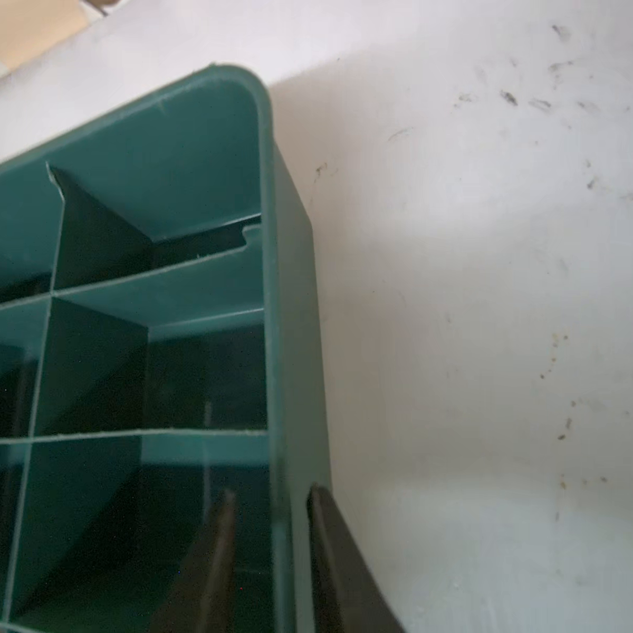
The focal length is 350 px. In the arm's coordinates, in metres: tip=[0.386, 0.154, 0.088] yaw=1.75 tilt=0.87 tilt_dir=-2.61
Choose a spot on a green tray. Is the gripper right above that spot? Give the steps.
Green tray: at (121, 306)
Going straight down, the gripper lands at: (268, 511)
Error right in the image ~ -0.088 m
Error up in the image ~ 0.074 m
Image right, in the arm's axes = (cos(yaw), sin(yaw)) = (cos(1.75), sin(1.75)) = (-0.178, 0.984)
Image up, in the arm's axes = (-sin(yaw), cos(yaw)) = (-0.984, -0.178)
Move = error right * image right + error up * image up = -0.088 * (-0.178, 0.984) + 0.074 * (-0.984, -0.178) = (-0.057, -0.100) m
New position = tip + move = (0.386, 0.154) + (-0.057, -0.100) = (0.329, 0.054) m
Distance to move = sqrt((-0.057)**2 + (-0.100)**2) = 0.115 m
Lined up (within 0.02 m)? 0.115 >= 0.02, so no
